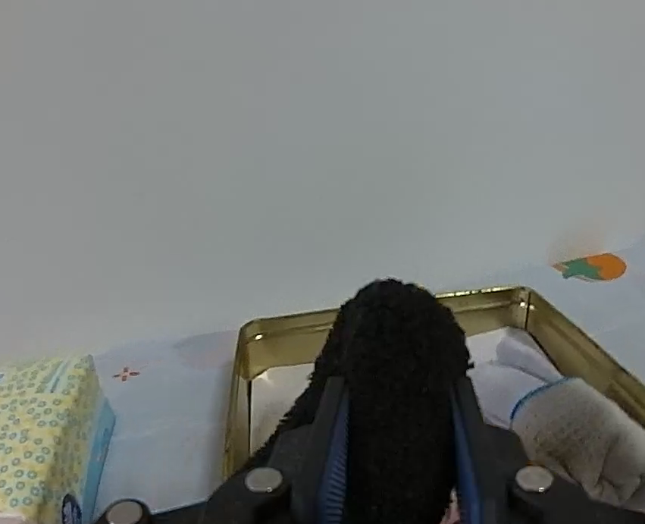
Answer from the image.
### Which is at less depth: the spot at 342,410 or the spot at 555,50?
the spot at 342,410

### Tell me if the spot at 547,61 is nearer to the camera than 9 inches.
no

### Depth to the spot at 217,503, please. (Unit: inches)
roughly 2.9 inches

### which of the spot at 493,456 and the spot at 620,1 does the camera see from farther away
the spot at 620,1

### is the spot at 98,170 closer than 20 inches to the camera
yes

